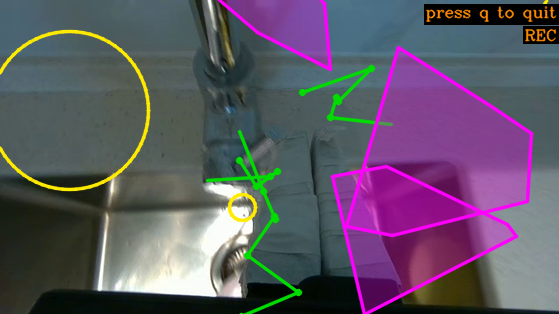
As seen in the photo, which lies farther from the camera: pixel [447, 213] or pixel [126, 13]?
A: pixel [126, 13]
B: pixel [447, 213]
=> B
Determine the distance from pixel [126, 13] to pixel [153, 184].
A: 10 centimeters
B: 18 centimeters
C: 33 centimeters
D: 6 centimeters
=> B
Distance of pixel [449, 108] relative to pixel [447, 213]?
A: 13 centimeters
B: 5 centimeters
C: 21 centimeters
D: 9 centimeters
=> A
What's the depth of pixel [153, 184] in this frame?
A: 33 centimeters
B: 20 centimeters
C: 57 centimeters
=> A
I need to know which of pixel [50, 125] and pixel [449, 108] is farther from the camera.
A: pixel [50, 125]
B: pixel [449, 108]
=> B
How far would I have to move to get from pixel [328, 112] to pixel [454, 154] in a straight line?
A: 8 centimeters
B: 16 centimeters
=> B
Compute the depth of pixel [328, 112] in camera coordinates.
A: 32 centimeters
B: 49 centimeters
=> A
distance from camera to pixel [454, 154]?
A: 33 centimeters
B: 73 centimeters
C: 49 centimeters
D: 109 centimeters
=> A
